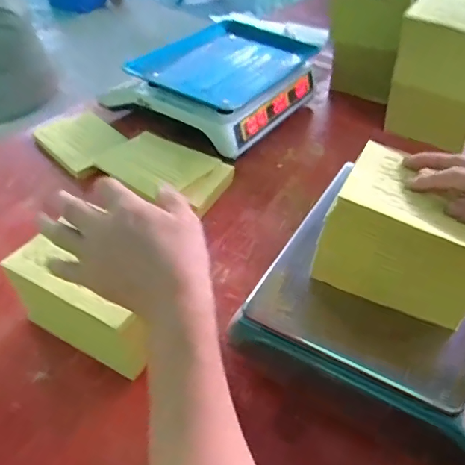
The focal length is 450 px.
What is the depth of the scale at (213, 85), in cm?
87.5
